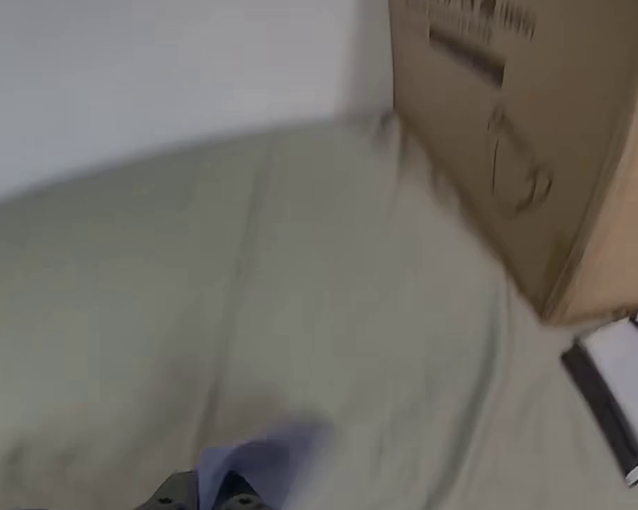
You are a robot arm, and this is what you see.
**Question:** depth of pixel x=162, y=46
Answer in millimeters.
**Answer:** Approximately 698 mm

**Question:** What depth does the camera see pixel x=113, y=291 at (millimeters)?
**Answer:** Approximately 519 mm

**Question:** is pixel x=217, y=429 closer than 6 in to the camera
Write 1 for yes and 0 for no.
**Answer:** 0

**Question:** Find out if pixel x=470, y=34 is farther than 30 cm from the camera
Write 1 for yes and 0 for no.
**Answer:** 1

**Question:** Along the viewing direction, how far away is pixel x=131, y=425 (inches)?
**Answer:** Approximately 14.3 in

